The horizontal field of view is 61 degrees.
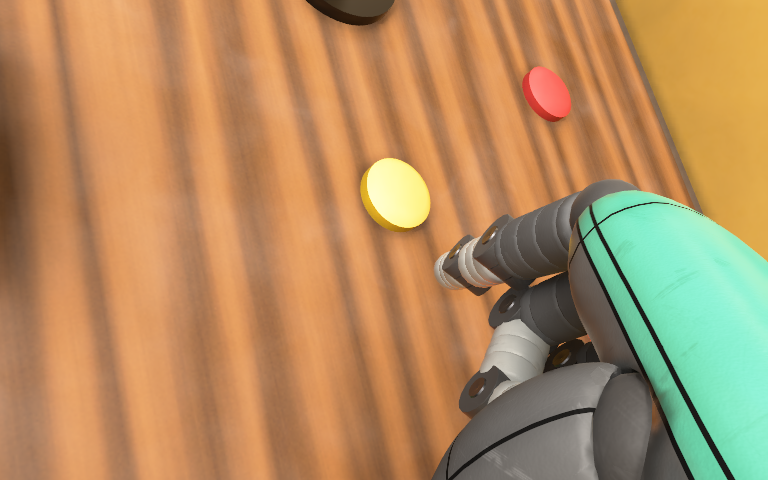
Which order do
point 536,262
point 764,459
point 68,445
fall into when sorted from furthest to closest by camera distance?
point 68,445 > point 536,262 > point 764,459

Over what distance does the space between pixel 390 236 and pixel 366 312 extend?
0.055 metres

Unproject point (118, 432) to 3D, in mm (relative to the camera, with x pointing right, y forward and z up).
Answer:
(-116, 284, -84)

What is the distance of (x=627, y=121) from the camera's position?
0.609 metres

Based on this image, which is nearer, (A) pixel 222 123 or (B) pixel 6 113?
(B) pixel 6 113

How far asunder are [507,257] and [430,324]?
0.233 m

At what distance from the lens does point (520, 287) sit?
0.595 ft

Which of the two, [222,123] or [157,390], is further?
[222,123]

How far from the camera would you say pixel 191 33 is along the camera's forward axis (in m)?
0.379

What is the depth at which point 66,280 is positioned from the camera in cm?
29.5

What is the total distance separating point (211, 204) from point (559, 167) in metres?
0.297

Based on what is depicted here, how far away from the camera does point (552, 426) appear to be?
0.095 meters

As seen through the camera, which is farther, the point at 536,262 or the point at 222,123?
the point at 222,123

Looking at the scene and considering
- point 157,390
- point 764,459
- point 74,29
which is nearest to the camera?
point 764,459

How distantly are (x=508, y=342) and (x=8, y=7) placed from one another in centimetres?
30.5

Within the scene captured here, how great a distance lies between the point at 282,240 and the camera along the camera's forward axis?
0.363 metres

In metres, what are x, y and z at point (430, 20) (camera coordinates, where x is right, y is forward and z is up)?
(0.036, 0.504, 0.170)

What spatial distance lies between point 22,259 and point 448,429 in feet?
0.785

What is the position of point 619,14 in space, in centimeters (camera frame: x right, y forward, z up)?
(87.7, 242.3, 83.9)

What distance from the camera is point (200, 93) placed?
14.49 inches

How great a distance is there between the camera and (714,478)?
7.5 centimetres

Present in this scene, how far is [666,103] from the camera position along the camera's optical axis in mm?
2311

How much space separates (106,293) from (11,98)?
105 millimetres
